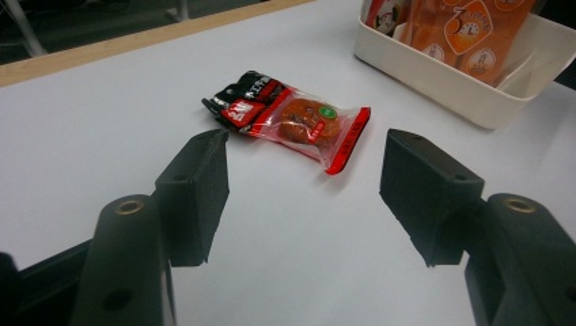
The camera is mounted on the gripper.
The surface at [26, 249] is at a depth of nineteen centimetres.
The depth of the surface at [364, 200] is twenty-six centimetres.
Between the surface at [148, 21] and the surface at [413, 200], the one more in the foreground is the surface at [413, 200].
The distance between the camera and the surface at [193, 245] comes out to eight centimetres.
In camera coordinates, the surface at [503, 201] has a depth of seven centimetres.
